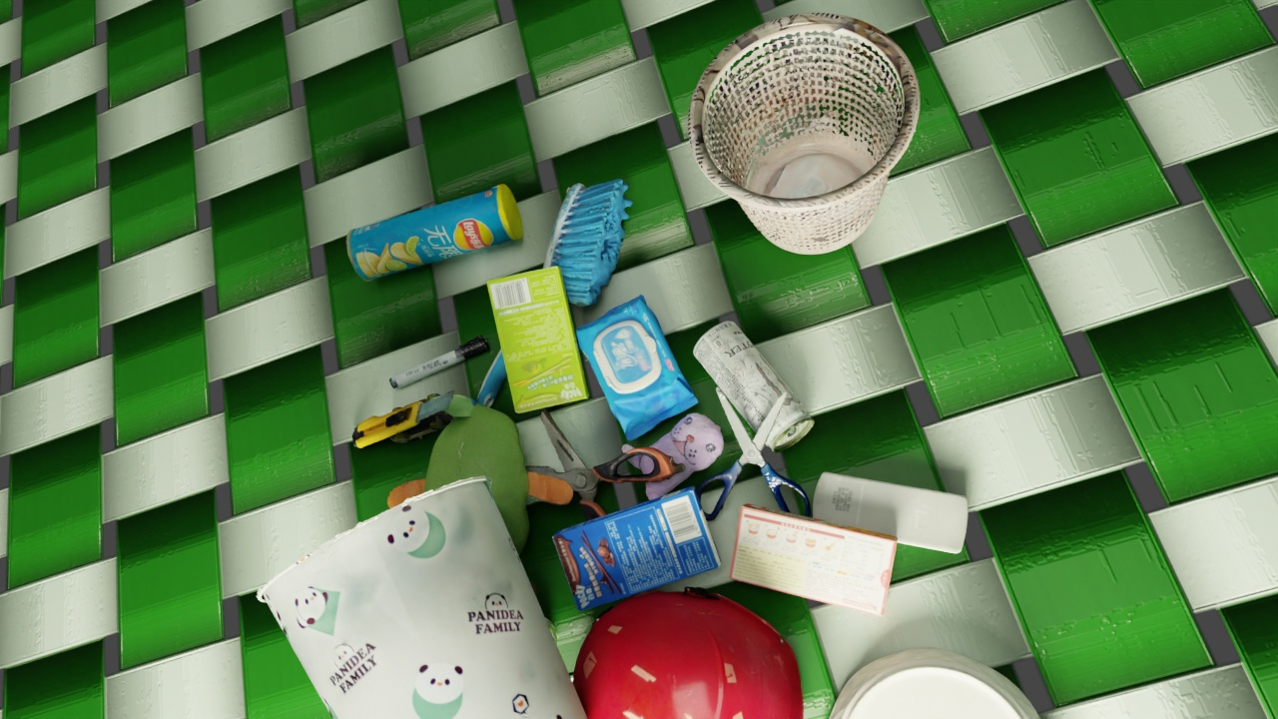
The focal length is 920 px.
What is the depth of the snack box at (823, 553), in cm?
91.9
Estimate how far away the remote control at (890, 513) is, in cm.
92.7
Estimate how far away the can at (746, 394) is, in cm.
98.9
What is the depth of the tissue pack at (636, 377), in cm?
103.2
